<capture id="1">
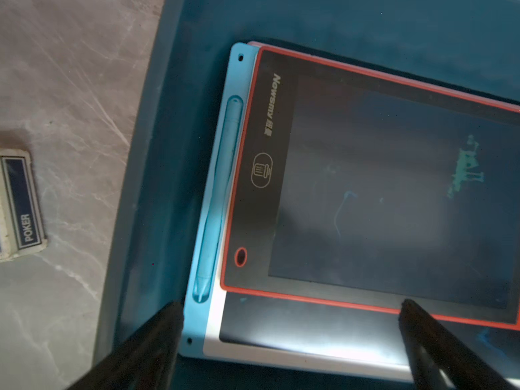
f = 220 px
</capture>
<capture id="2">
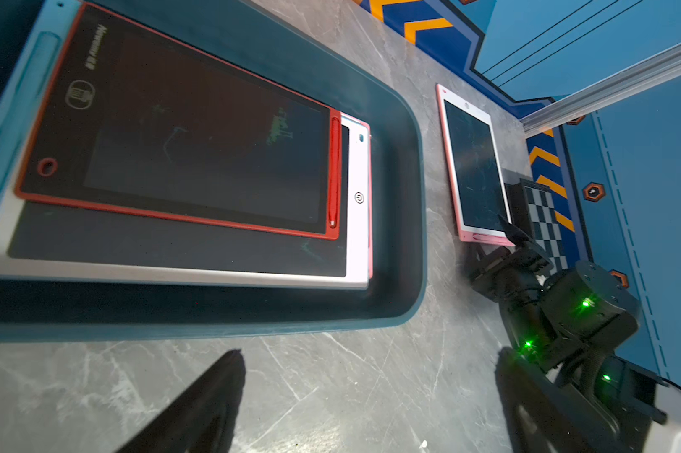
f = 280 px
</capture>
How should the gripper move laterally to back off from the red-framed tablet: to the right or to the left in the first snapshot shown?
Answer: left
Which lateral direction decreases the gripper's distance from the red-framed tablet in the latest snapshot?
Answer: left
